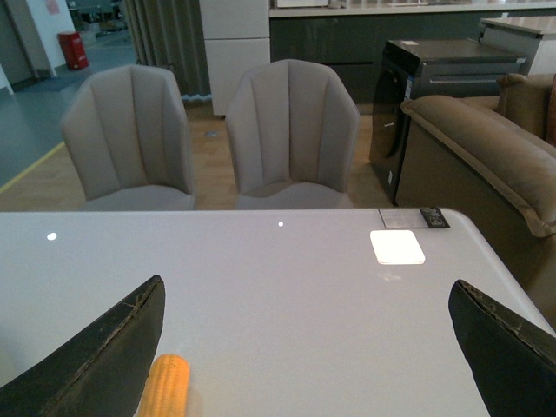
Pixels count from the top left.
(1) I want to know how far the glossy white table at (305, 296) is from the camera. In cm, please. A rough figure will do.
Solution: 57 cm
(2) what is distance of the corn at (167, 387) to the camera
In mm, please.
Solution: 379 mm
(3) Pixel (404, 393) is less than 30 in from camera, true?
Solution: yes
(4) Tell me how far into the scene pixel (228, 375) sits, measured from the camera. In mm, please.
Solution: 445 mm
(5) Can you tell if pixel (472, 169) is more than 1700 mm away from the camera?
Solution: no
